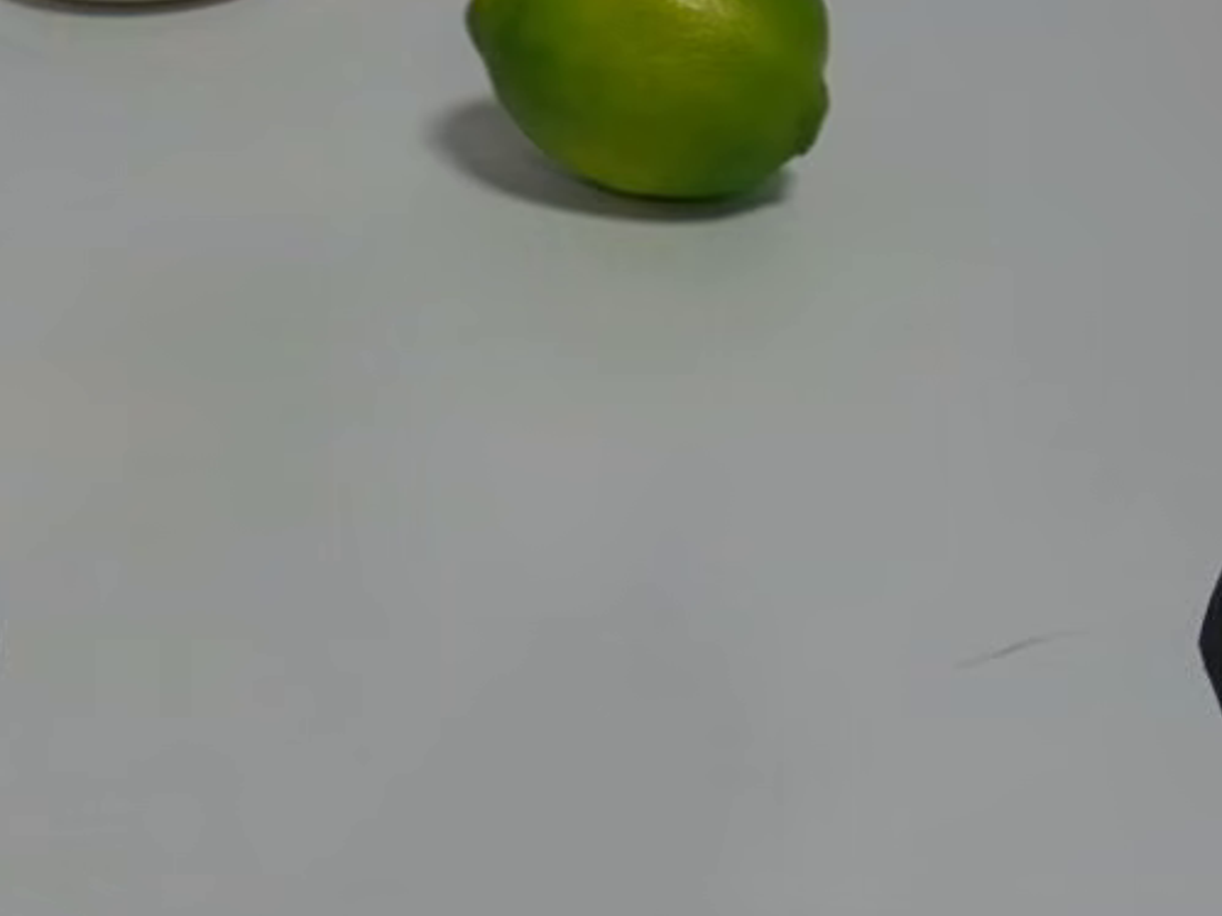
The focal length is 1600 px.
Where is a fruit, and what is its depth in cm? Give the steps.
Location: (642, 18)
Opposite edges: (473, 42), (826, 42)
Span in pixels = 826 - 473 = 353 px
Actual span ≈ 8.1 cm
Distance from the camera = focal length × actual span / span in pixels = 1600 × 8.1 / 353 = 36.7 cm
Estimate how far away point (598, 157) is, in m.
0.373
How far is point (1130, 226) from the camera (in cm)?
39.1
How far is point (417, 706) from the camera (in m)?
0.257
